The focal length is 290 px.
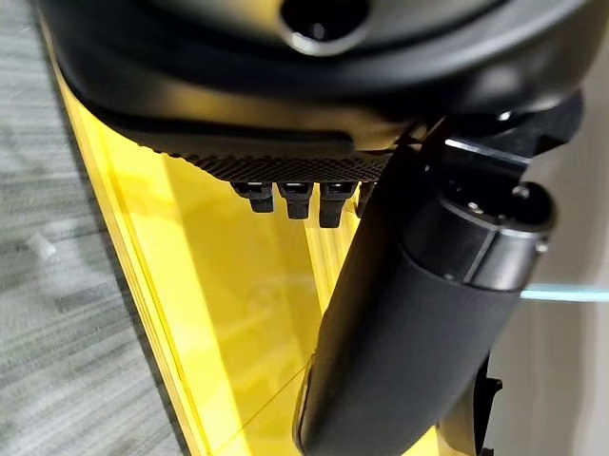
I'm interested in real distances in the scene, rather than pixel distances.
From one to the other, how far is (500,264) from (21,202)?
0.652 metres

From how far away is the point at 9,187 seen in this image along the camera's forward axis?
0.442 m

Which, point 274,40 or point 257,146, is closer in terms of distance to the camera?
point 274,40

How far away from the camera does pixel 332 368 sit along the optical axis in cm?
6.8

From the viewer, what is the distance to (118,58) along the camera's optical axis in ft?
0.144

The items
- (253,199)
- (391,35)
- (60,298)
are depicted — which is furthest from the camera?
(60,298)

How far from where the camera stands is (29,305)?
0.467m

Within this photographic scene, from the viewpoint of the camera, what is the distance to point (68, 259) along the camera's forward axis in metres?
0.492

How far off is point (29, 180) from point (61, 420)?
0.422 meters

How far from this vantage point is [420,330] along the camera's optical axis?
55mm

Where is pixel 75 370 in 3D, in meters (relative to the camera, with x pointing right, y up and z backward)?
(-0.437, -0.230, -0.512)

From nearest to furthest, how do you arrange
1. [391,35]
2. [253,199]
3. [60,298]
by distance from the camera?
[391,35] → [253,199] → [60,298]

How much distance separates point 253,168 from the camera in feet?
0.281

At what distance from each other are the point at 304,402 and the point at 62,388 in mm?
649

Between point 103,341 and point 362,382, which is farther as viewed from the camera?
point 103,341

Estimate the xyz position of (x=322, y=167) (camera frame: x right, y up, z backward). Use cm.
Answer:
(0.1, 2.2, -8.3)

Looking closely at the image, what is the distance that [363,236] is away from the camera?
0.198ft

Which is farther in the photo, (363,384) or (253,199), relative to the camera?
(253,199)

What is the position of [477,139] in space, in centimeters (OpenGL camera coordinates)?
(2.9, 1.9, -5.2)

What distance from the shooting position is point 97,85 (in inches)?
1.87

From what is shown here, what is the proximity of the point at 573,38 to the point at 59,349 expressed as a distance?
2.300 feet

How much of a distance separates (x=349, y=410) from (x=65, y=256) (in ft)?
2.004
